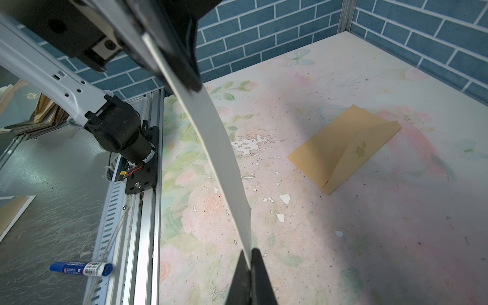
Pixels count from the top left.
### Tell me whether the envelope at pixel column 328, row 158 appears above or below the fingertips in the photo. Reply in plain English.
The envelope at pixel column 328, row 158 appears above the fingertips in the photo.

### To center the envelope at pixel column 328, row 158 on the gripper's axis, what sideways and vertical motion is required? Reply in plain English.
It's 6.6 inches to the right and 2.7 inches down in the gripper's frame.

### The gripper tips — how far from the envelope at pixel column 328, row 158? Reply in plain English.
Looks like 12.3 inches.

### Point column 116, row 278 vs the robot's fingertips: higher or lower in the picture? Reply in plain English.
In the picture, point column 116, row 278 appears lower than the robot's fingertips.

